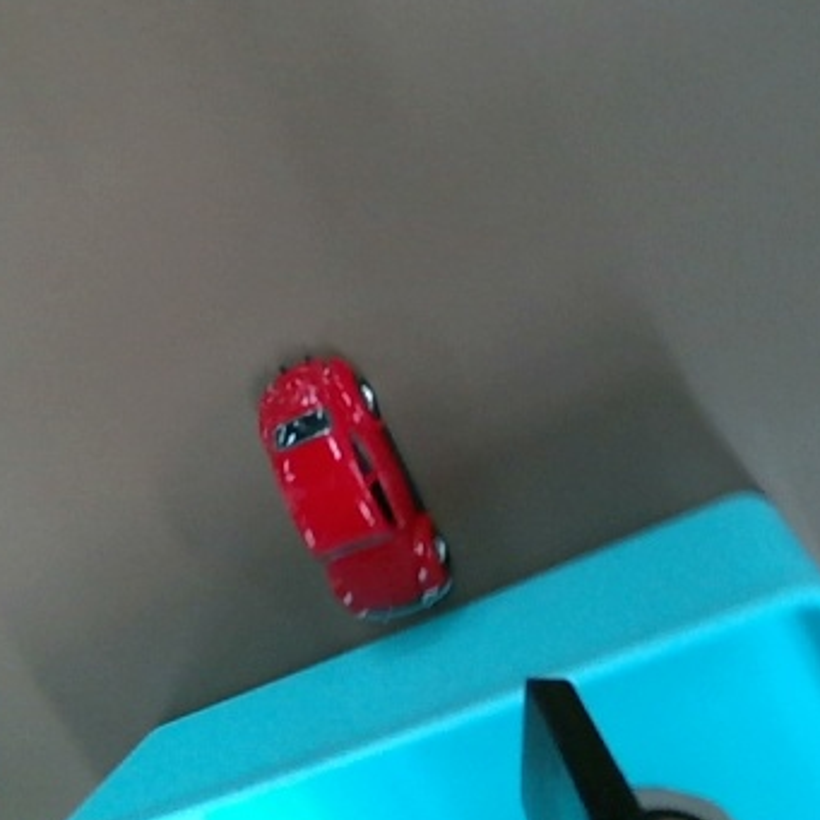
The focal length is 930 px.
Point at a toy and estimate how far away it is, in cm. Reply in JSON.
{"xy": [352, 486], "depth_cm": 32.2}
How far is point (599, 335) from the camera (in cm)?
30.9
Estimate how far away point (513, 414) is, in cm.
32.1
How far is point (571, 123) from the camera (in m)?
0.298
